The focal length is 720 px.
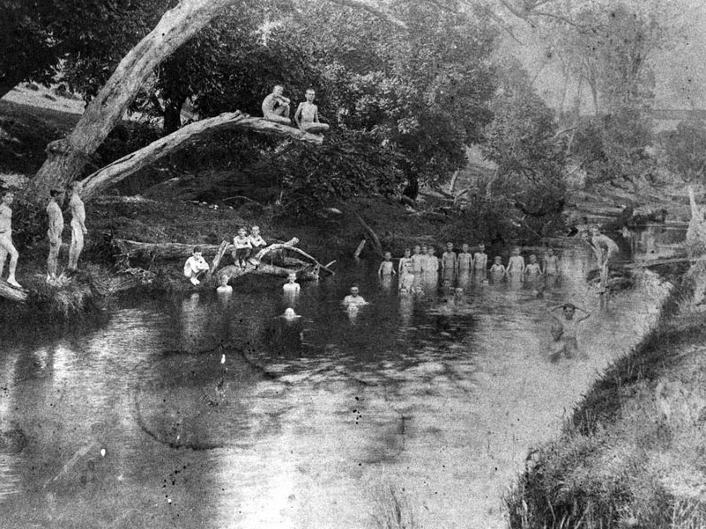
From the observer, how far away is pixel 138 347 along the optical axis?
1315 centimetres

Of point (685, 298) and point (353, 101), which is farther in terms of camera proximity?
point (353, 101)

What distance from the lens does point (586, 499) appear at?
279 inches

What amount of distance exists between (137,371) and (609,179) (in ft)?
59.4

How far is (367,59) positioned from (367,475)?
19.0 meters

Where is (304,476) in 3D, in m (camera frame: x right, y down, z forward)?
(-0.53, 2.31, 7.86)

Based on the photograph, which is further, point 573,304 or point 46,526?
point 573,304

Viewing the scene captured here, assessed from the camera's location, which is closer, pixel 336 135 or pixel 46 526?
pixel 46 526

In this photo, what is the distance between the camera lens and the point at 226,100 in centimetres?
2298

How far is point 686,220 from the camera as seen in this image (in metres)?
24.2

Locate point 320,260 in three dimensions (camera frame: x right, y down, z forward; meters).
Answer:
(-1.05, -0.14, 23.22)

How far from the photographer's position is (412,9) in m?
23.0

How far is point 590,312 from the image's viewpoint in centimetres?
1510

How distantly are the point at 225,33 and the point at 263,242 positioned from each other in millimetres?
6975

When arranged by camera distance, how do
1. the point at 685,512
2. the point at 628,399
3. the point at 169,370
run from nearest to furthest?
1. the point at 685,512
2. the point at 628,399
3. the point at 169,370

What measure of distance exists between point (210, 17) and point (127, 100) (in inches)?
114

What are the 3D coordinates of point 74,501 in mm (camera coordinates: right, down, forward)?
(-2800, 2384, 7264)

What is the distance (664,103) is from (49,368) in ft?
61.1

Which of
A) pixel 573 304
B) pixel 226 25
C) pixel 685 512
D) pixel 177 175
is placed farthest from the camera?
pixel 177 175

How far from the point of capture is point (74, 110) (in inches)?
1239

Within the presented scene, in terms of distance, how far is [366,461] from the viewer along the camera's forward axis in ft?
27.0

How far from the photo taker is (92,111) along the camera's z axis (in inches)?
684

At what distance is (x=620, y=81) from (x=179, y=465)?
18925 millimetres
